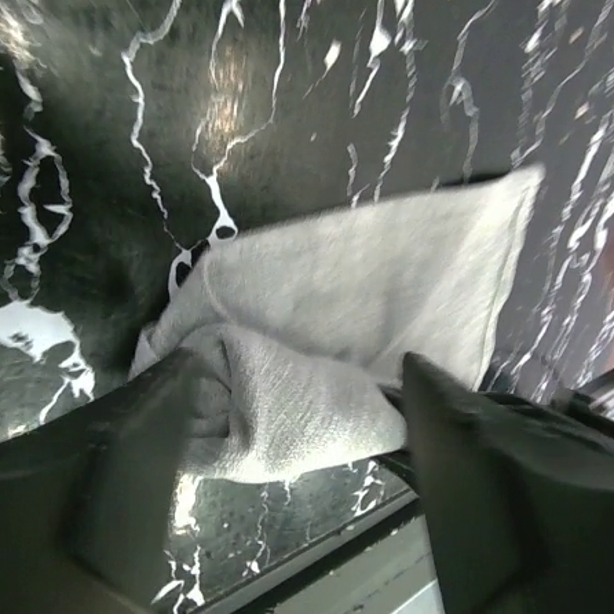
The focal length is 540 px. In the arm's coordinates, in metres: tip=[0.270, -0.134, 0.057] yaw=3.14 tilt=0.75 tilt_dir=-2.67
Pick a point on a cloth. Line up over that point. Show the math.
Cloth: pixel (302, 311)
Going straight down, the gripper lands at: (212, 290)
Error right in the picture: about 0.039 m
Error up in the picture: about -0.025 m
Picture right, in the arm's axes = (cos(yaw), sin(yaw)) = (cos(3.14), sin(3.14)) = (-1.000, 0.002)
Picture up, in the arm's axes = (-sin(yaw), cos(yaw)) = (-0.002, -1.000)
Move = error right * picture right + error up * picture up = 0.039 * (-1.000, 0.002) + (-0.025) * (-0.002, -1.000) = (-0.039, 0.025) m
Target = tip + move = (0.270, -0.134) + (-0.039, 0.025) = (0.231, -0.109) m
Distance to move = sqrt((-0.039)^2 + 0.025^2) = 0.046 m
Already lined up (within 0.02 m)? 0.046 >= 0.02, so no
